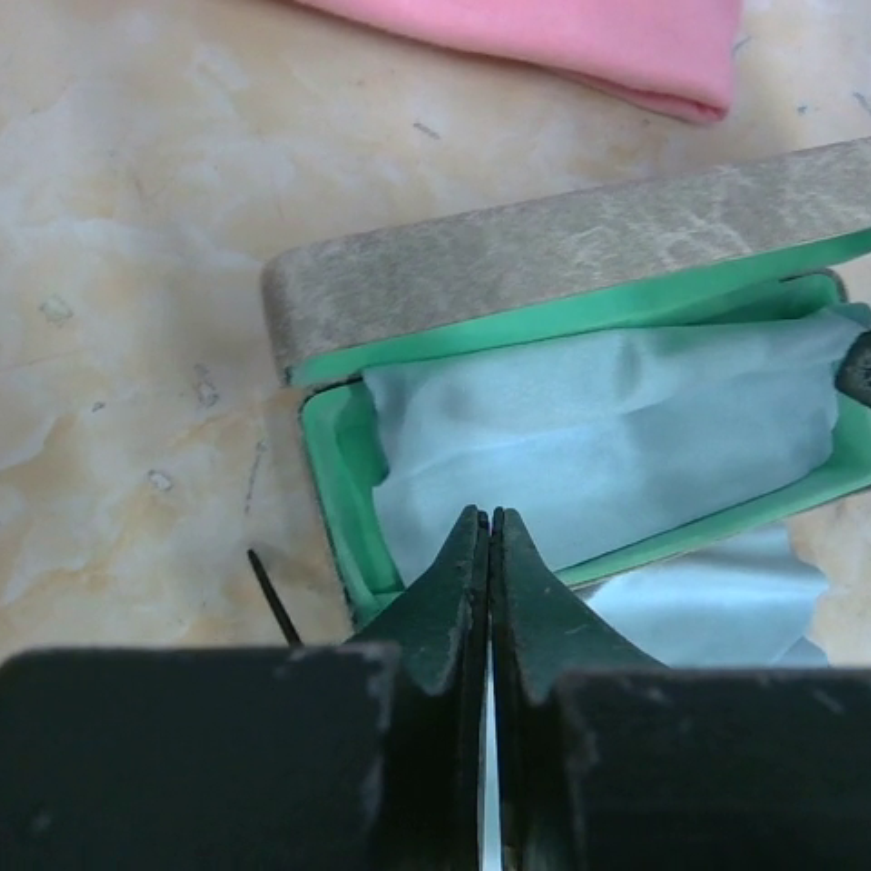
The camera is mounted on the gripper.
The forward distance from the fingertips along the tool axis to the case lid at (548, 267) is 1.0 centimeters.
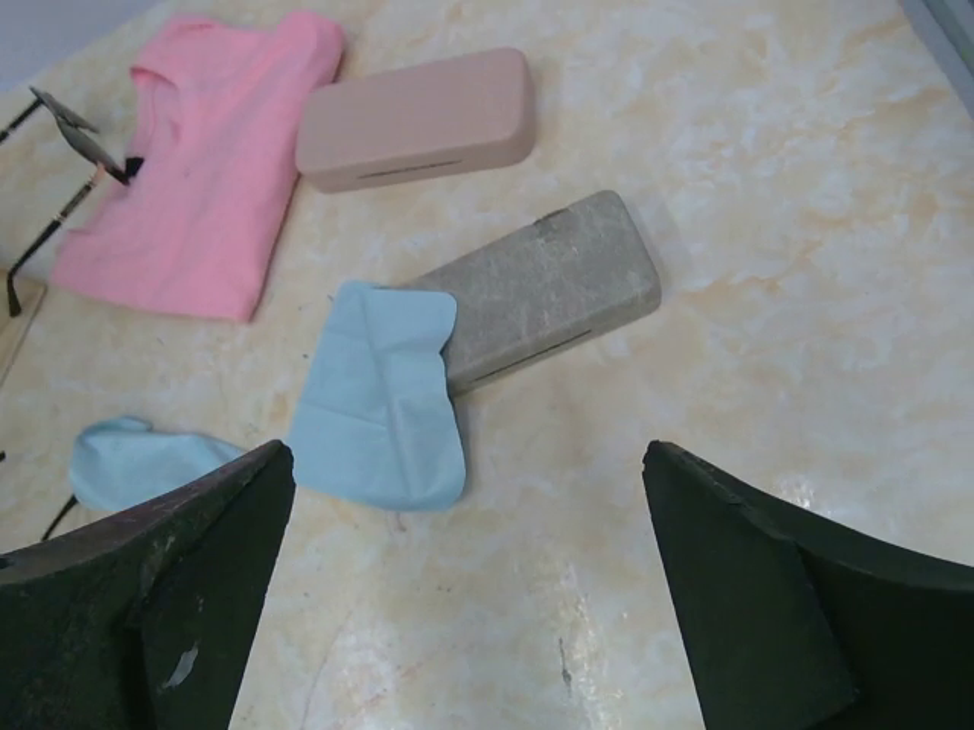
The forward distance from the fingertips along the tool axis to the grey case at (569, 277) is 15.9 centimeters.
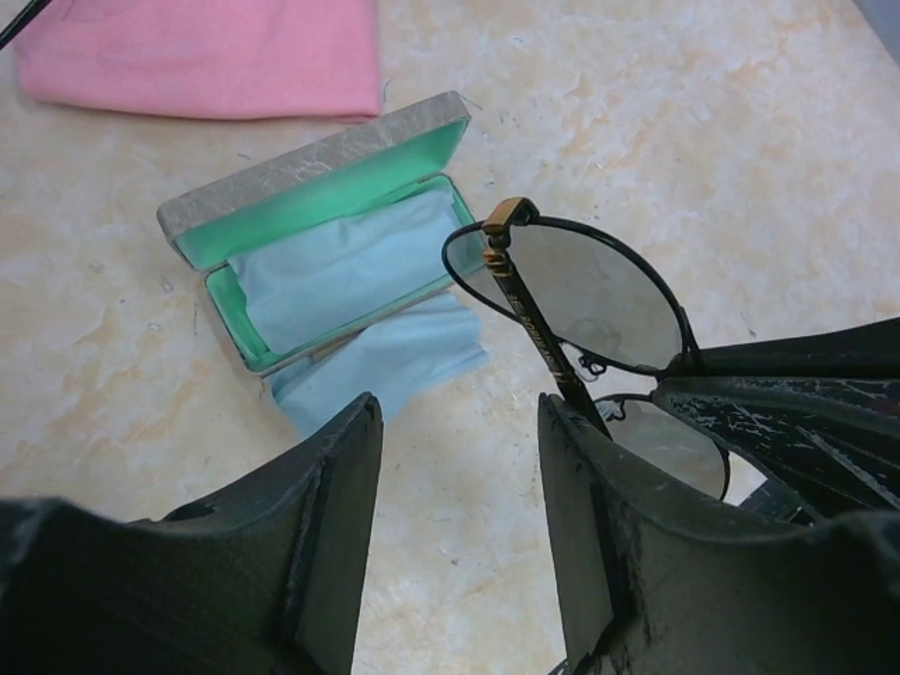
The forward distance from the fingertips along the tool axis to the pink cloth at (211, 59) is 25.0 centimeters.
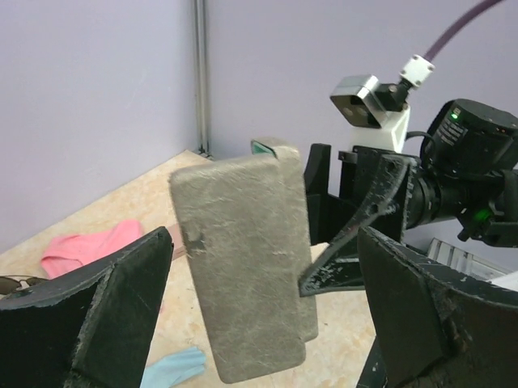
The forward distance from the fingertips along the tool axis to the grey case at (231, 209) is 2.7 centimeters.
